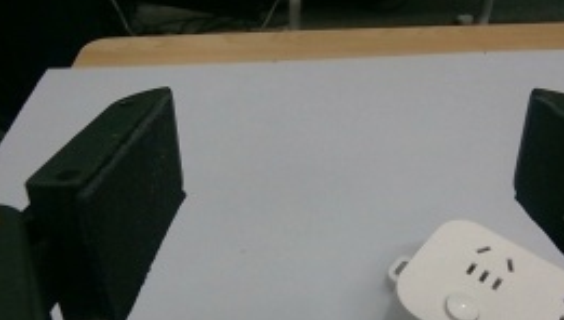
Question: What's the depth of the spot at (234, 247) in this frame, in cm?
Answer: roughly 27.0 cm

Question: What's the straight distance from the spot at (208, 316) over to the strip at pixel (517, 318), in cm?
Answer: roughly 14.3 cm

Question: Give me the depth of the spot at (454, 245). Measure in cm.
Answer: roughly 22.7 cm

